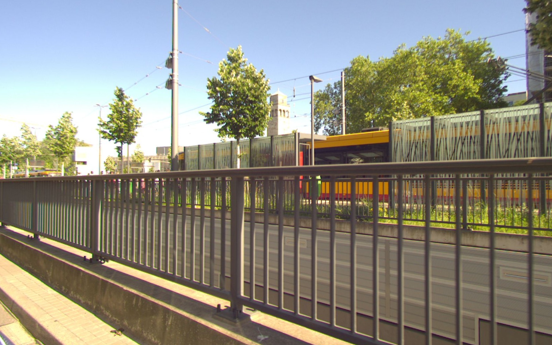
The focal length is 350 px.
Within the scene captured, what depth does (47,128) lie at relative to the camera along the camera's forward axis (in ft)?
85.4

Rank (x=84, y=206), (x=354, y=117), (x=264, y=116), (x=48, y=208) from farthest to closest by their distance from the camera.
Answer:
(x=354, y=117) → (x=264, y=116) → (x=48, y=208) → (x=84, y=206)

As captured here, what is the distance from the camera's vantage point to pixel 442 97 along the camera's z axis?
115 feet

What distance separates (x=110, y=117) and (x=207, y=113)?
28.7 ft

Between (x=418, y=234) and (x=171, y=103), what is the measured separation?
42.5 feet

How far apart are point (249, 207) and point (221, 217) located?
0.98m

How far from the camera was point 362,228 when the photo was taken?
7909 mm

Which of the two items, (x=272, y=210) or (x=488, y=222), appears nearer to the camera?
(x=488, y=222)

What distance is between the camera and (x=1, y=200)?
726cm

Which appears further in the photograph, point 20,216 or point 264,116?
point 264,116

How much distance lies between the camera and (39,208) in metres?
5.62

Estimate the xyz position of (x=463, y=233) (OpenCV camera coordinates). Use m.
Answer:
(3.51, 1.10, 6.44)

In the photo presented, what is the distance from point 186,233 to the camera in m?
12.5

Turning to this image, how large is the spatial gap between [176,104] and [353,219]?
11.1 meters

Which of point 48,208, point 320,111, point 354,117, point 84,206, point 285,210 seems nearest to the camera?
point 84,206

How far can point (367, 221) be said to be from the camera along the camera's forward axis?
7.97 m

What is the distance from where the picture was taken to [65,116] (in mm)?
26870

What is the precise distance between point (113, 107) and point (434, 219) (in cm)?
1762

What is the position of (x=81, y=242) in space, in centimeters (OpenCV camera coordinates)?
(-1080, 378, 1946)

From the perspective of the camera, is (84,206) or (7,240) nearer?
(84,206)

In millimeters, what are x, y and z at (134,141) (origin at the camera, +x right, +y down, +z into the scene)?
(-7869, -1666, 19525)

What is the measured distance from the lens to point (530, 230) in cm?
646

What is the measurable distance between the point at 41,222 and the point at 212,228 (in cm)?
637
